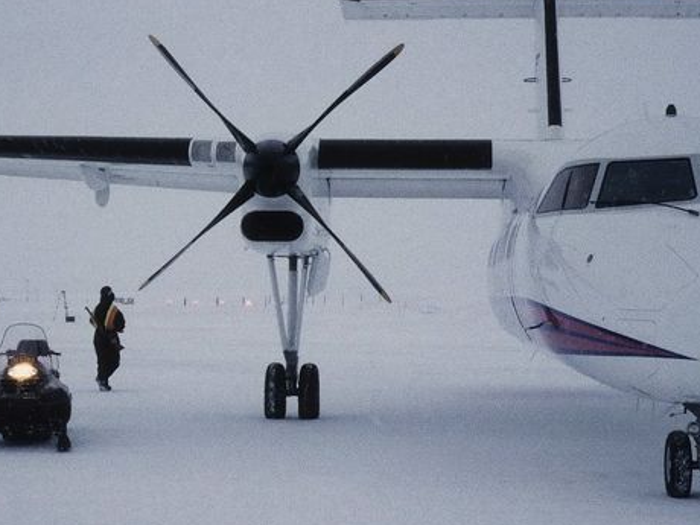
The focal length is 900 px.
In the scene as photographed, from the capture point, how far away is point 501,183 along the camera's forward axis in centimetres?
1210

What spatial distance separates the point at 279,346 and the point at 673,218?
19.3m

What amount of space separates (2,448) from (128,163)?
14.4ft

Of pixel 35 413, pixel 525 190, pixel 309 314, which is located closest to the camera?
pixel 35 413

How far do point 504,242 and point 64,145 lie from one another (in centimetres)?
566

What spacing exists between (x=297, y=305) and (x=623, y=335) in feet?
19.3

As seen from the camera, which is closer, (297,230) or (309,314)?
(297,230)

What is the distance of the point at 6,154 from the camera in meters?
11.3

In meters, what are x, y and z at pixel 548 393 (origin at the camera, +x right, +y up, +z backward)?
(3.16, -2.10, -14.93)

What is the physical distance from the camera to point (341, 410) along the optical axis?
40.0 feet

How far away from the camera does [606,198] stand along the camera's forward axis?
744 centimetres

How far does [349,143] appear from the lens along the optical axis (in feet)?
37.7

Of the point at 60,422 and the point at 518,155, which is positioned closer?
the point at 60,422

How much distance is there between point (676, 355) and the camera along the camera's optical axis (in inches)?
249

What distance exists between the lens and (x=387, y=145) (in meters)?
11.4

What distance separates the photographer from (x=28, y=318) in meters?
42.2

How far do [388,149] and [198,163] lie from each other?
2422 millimetres

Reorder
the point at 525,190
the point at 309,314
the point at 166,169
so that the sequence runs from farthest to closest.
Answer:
the point at 309,314 > the point at 166,169 > the point at 525,190

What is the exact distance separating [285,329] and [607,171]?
18.6 feet

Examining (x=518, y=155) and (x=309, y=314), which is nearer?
(x=518, y=155)

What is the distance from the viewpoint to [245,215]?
10.9 metres

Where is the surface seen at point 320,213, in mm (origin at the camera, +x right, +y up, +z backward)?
(-402, 646, -11849)

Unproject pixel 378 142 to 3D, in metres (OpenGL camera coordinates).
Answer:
(0.34, 1.50, -11.24)
